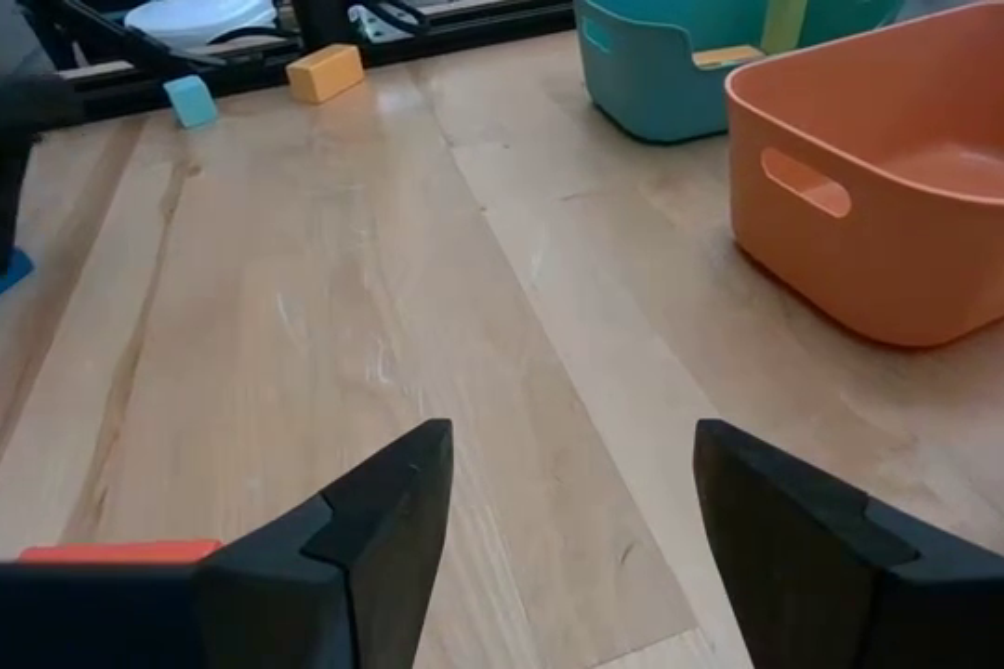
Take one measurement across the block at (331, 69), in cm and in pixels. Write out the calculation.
Physical size ~ 6.9 cm
Endpoints: (291, 90), (359, 56)
Size in pixels = sqrt((359 - 291)**2 + (90 - 56)**2) = 76 px
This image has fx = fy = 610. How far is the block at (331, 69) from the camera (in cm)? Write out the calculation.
Depth = focal length * physical size / size in pixels = 610 * 6.9 / 76 = 55.4 cm
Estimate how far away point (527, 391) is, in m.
0.250
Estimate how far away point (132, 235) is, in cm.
37.6
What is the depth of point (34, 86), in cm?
28.8
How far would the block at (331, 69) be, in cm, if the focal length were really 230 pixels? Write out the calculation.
Depth = focal length * physical size / size in pixels = 230 * 6.9 / 76 = 20.9 cm
